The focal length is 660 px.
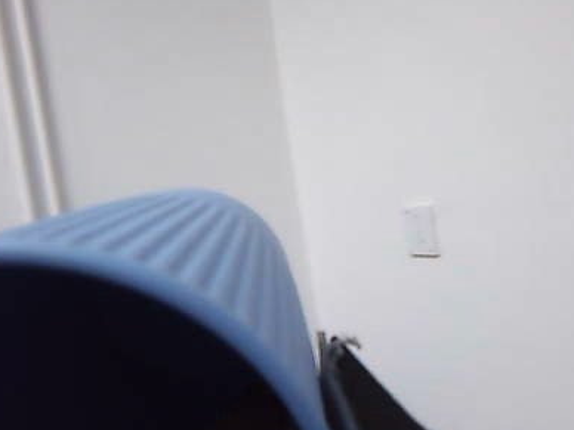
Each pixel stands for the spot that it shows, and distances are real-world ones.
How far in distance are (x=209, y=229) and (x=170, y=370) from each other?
0.065 m

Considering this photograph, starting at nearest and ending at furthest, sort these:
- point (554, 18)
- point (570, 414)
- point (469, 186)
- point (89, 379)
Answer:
1. point (89, 379)
2. point (554, 18)
3. point (570, 414)
4. point (469, 186)

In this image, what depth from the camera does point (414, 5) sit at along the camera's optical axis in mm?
1024

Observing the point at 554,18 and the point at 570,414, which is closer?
the point at 554,18

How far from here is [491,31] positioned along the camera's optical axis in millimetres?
909

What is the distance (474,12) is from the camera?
93.1 cm

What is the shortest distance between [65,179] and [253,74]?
16.09 inches

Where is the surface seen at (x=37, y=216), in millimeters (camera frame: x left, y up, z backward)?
(429, -3, -1180)

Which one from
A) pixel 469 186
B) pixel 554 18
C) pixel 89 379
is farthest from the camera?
pixel 469 186

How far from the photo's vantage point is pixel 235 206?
0.634ft

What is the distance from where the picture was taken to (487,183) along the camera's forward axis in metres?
0.956

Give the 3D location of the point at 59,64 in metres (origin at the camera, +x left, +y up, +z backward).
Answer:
(0.401, 0.267, -1.214)

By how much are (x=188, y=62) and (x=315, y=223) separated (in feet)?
1.301

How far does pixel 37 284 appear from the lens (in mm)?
155

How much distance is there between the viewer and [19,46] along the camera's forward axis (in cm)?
118.6

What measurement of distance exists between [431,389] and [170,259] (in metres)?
1.094

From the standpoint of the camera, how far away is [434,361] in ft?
3.645

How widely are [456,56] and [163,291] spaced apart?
94.8 cm

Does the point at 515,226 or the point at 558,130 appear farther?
the point at 515,226

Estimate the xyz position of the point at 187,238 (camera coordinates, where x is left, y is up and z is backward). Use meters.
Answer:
(0.018, -0.004, -0.124)

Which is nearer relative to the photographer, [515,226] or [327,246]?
[515,226]

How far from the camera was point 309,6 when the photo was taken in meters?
1.249

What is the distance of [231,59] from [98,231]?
1.244 metres
